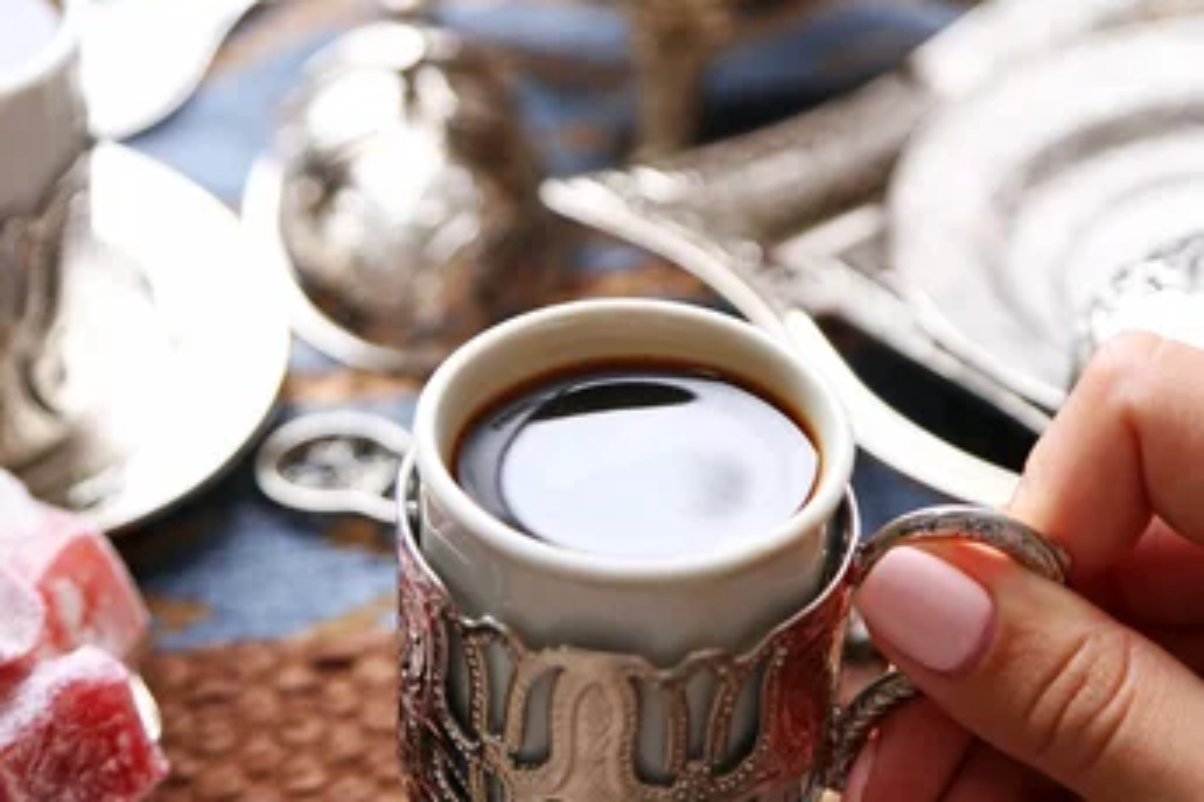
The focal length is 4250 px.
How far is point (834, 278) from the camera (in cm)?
57.4
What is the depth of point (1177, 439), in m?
0.48
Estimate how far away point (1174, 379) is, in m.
0.48
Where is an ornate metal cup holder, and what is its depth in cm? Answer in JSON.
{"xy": [603, 761], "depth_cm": 46.8}
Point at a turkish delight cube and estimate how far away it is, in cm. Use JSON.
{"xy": [57, 754], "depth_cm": 50.4}
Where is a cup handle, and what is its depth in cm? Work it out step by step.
Pixel: (929, 534)
Endpoints: (827, 782), (995, 509)
Size in pixels = sqrt((995 - 827)^2 + (782 - 509)^2) = 321 px
True size ≈ 3.6 cm
Distance from the camera = focal length * true size / size in pixels = 4250 * 3.6 / 321 = 47.7 cm
